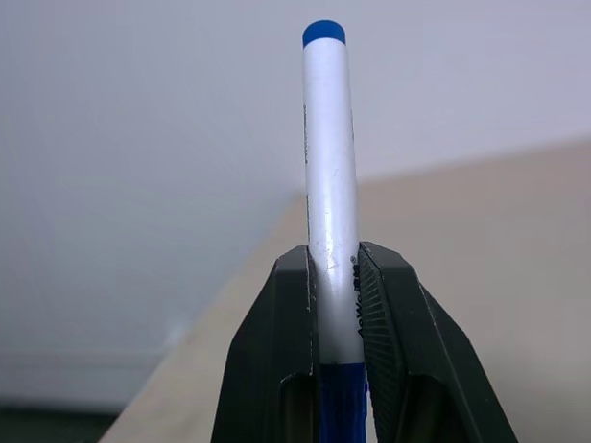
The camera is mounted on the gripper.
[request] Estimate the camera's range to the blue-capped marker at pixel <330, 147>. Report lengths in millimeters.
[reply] 102 mm.
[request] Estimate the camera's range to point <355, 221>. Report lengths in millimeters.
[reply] 98 mm.
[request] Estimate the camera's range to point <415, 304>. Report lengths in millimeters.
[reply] 69 mm.
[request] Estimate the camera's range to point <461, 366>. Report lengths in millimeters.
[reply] 61 mm.
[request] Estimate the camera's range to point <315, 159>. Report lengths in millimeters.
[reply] 103 mm.
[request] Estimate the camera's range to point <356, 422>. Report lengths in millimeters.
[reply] 83 mm.
